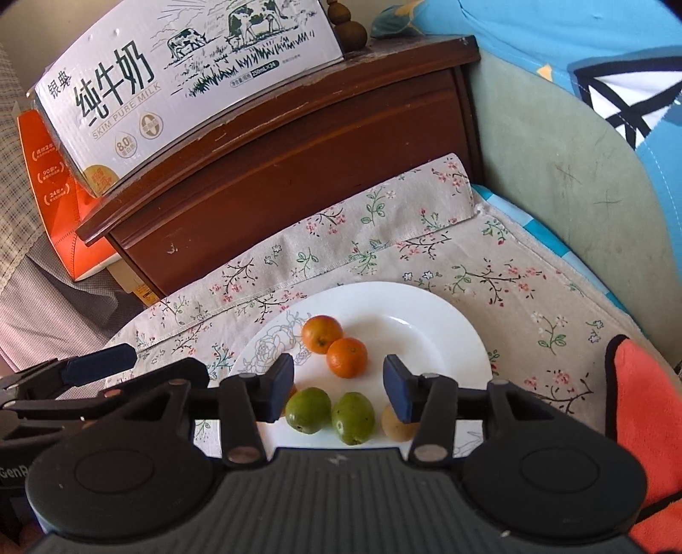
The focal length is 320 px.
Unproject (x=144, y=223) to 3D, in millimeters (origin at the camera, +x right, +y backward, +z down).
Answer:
(-220, -309, -72)

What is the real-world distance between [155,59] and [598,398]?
0.49 m

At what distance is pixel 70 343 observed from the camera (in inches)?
17.07

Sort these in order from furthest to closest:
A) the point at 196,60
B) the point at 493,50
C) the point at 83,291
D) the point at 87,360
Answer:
the point at 83,291, the point at 196,60, the point at 493,50, the point at 87,360

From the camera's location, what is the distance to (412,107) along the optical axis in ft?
0.93

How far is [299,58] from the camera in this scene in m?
0.27

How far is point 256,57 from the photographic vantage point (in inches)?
10.31

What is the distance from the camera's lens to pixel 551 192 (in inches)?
9.38

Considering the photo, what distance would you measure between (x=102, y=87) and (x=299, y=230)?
0.982ft

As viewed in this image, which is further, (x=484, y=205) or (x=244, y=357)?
(x=484, y=205)

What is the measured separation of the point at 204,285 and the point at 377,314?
200 millimetres

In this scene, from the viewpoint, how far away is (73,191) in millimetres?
377

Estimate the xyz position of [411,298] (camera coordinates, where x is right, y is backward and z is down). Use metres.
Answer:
(0.060, -0.251, 0.009)

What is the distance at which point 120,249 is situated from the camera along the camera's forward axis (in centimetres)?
32.8

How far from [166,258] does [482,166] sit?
409 millimetres

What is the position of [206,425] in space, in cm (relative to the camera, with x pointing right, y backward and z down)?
(-11.6, -24.5, 12.2)

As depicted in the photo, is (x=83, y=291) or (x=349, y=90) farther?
(x=83, y=291)

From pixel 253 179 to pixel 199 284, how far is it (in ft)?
0.44

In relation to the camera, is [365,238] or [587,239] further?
[365,238]

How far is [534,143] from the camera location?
0.23 m

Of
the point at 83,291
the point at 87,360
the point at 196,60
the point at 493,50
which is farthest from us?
the point at 83,291

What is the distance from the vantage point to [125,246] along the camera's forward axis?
321mm

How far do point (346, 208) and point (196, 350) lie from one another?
0.22 m
